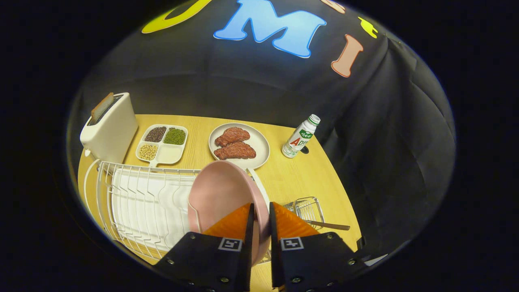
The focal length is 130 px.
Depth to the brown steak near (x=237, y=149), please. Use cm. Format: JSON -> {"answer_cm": 40.2}
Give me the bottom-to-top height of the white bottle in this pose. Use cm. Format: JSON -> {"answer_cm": 19.4}
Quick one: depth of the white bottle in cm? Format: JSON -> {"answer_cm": 39.9}
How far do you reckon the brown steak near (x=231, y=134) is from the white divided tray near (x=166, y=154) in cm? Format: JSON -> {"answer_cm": 22.4}
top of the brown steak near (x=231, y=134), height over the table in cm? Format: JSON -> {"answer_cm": 2.9}
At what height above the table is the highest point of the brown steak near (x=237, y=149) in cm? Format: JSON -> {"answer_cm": 2.5}
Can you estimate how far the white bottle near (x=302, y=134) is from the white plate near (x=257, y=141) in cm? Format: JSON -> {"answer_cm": 16.2}
